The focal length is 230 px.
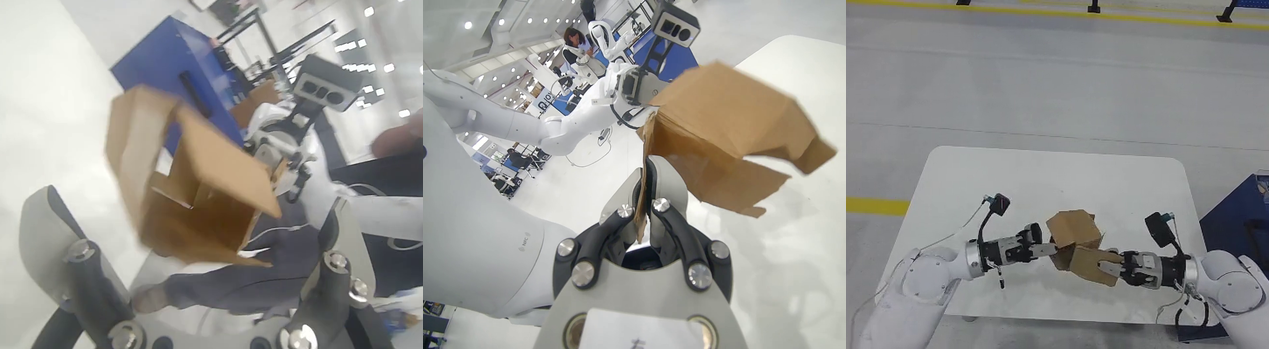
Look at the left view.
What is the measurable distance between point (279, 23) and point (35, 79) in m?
7.166

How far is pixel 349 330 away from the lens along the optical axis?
75 millimetres

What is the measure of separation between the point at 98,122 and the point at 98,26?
196.8 cm

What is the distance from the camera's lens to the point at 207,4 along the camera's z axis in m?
5.558

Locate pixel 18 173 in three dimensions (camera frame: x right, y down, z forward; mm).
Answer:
(-261, -1, 309)

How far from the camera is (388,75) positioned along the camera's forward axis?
5504mm

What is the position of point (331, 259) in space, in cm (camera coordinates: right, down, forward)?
(4.2, 3.0, 7.9)

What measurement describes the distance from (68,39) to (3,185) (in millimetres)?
399

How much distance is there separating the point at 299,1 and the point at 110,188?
748.0cm

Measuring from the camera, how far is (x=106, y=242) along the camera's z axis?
37.5 centimetres

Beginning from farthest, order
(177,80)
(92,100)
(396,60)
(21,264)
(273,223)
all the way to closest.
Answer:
(396,60) → (273,223) → (177,80) → (92,100) → (21,264)

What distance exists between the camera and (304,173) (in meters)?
0.277

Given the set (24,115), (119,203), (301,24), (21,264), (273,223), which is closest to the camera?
(21,264)

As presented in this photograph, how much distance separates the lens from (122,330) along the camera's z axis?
0.191 ft

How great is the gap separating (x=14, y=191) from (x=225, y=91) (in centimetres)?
78.7

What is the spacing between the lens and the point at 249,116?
2.688 ft

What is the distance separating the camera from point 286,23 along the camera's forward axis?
20.015 feet

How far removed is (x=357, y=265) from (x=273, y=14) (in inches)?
295.36

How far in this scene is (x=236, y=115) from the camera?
0.821 meters

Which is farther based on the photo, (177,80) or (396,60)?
(396,60)

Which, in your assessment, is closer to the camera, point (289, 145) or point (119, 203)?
point (289, 145)

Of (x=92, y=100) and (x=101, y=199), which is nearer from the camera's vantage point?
(x=101, y=199)

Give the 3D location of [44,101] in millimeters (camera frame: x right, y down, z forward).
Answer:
(-287, -127, 401)
